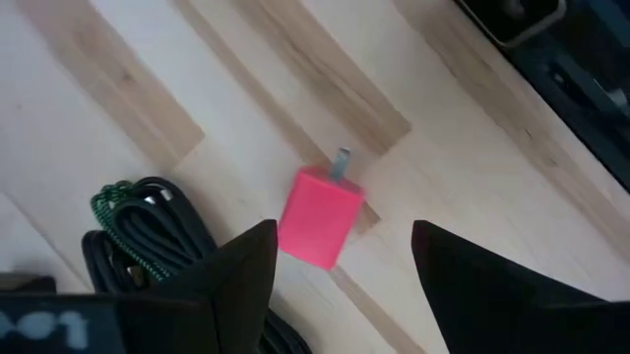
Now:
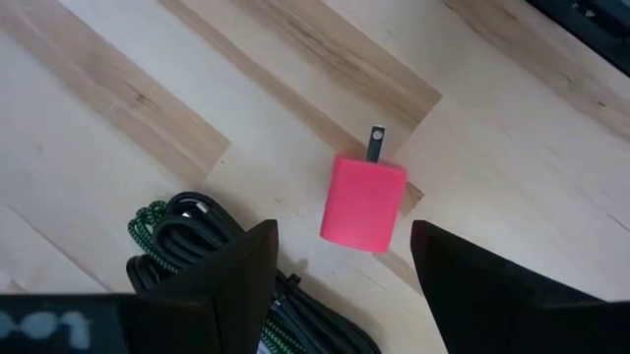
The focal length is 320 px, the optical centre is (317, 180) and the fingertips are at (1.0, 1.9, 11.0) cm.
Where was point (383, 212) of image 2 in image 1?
[336, 231]
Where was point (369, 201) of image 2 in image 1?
[323, 217]
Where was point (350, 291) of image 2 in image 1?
[300, 303]
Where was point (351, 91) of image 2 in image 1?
[329, 110]
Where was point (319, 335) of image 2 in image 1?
[263, 343]
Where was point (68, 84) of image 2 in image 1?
[55, 48]
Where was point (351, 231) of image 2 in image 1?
[304, 245]
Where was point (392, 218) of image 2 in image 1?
[343, 237]
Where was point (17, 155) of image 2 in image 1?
out of view
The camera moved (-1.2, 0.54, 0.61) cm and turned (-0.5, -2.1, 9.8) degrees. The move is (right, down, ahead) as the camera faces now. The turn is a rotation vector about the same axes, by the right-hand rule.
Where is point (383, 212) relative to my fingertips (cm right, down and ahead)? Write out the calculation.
Match in image 1: (336, 231)
Lens distortion: small
Corrected for the turn = (336, 231) rotated by (0.5, 2.1, -9.8) degrees = (356, 223)
Parallax in x = 356 - 383 = -27 px
Pixels from centre = 356 - 317 = 39 px
Depth = (focal length · move right - pixels from centre · move ahead) / parallax = (320 · (-1.2) - 39 · 0.61) / (-27) = (-384 - 23.79) / (-27) = -407.79 / (-27) = 15.1 cm
Right of the camera = (x - centre x) · depth / focal length = (383 - 317) · 15.1 / 320 = 3.1 cm
Down from the camera = (y - centre y) · depth / focal length = (212 - 180) · 15.1 / 320 = 1.5 cm
Offset = (right, down, depth) - fingertips = (3.1, 1.5, 15.1) - (1.0, 1.9, 11.0) = (2.1, -0.4, 4.1) cm
Between the fingers? no
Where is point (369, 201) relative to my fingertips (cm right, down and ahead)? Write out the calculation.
Match in image 1: (323, 217)
Lens distortion: small
Corrected for the turn = (323, 217) rotated by (0.5, 2.1, -9.8) degrees = (341, 212)
Parallax in x = 341 - 369 = -28 px
Pixels from centre = 341 - 317 = 24 px
Depth = (focal length · move right - pixels from centre · move ahead) / parallax = (320 · (-1.2) - 24 · 0.61) / (-28) = (-384 - 14.64) / (-28) = -398.64 / (-28) = 14.2 cm
Right of the camera = (x - centre x) · depth / focal length = (369 - 317) · 14.2 / 320 = 2.3 cm
Down from the camera = (y - centre y) · depth / focal length = (201 - 180) · 14.2 / 320 = 0.9 cm
Offset = (right, down, depth) - fingertips = (2.3, 0.9, 14.2) - (1.0, 1.9, 11.0) = (1.3, -1.0, 3.2) cm
Between the fingers? no
